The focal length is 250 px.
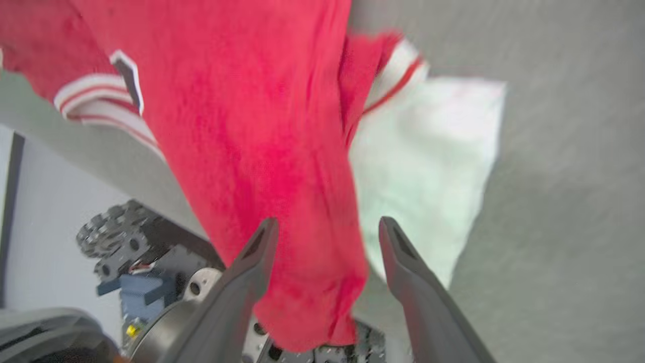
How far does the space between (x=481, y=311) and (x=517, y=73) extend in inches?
5.19

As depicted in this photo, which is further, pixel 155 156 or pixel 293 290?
pixel 155 156

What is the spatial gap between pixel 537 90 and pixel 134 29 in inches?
8.53

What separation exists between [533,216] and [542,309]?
5.7cm

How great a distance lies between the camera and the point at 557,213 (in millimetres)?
123

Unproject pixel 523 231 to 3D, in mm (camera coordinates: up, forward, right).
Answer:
(-27, 130, 106)

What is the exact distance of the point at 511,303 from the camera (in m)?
0.140

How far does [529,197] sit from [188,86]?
19.1 centimetres

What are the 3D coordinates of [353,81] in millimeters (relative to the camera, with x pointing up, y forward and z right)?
(49, 124, 16)

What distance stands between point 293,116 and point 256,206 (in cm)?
5.5

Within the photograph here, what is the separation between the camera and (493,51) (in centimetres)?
11.5

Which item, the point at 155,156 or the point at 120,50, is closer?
the point at 120,50

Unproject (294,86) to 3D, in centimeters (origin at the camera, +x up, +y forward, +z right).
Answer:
(4.7, 12.7, -1.4)

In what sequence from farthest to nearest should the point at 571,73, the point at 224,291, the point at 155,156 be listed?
the point at 155,156 → the point at 571,73 → the point at 224,291

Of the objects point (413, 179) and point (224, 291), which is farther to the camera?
point (413, 179)

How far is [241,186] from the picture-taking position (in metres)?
0.142

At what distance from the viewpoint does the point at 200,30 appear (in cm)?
13.5

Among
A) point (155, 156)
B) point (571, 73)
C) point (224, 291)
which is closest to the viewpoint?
point (224, 291)

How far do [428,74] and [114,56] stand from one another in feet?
0.592

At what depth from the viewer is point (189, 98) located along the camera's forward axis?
14.0 cm

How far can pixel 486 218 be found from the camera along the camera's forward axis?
0.439 feet

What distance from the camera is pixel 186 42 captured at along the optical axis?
0.137m

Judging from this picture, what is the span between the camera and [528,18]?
108 mm
